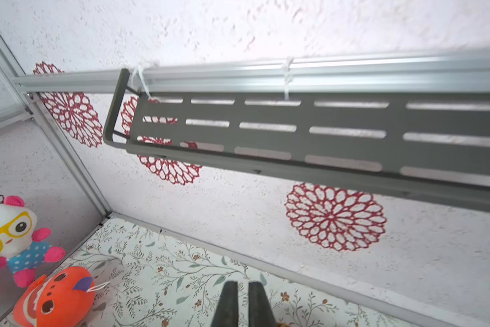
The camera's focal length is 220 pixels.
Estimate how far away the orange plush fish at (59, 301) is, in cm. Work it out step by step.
Actual span ≈ 16.8 cm
Opposite edges: (14, 317), (93, 291)
Apparent span = √((93 − 14)² + (317 − 291)²) = 83 px
Depth = focal length × actual span / apparent span = 220 × 16.8 / 83 = 44.5 cm
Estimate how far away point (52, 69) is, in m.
0.496
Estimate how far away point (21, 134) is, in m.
0.577
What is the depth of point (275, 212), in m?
0.460
